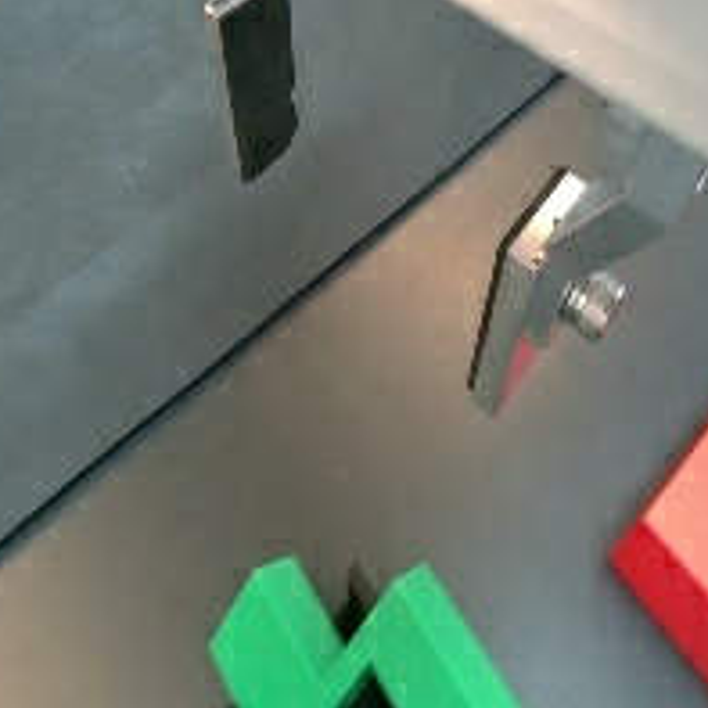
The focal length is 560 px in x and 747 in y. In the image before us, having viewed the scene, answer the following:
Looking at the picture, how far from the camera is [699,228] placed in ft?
1.35

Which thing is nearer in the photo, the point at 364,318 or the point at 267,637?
the point at 267,637

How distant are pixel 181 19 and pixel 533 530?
317 mm

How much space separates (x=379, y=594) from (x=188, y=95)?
25.7 cm

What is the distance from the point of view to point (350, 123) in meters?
0.40

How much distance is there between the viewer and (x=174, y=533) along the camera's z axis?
0.33 metres

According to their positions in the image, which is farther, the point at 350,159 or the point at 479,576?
the point at 350,159

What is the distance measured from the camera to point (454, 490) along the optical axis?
1.108ft

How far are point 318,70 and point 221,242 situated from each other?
0.370 feet

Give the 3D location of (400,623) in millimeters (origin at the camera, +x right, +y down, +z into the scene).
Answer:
(19, 81, 223)

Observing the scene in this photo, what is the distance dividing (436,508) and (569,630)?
8.6cm

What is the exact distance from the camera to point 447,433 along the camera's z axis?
1.158 ft

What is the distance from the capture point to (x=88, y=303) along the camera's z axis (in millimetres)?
336

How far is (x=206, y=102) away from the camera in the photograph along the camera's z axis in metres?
0.36

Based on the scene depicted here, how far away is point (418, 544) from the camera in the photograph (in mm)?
325

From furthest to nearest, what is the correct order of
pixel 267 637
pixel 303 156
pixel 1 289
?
pixel 303 156 → pixel 1 289 → pixel 267 637

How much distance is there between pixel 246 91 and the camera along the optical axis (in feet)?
0.50

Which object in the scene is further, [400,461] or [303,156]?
[303,156]

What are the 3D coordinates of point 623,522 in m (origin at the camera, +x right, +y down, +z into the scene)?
(0.157, 0.074, 0.327)

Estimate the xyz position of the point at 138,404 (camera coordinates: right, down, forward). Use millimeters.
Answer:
(-136, 24, 350)

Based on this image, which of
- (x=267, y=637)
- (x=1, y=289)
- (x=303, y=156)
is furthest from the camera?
(x=303, y=156)

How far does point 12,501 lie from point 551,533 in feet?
1.04

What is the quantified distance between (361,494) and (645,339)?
205 millimetres
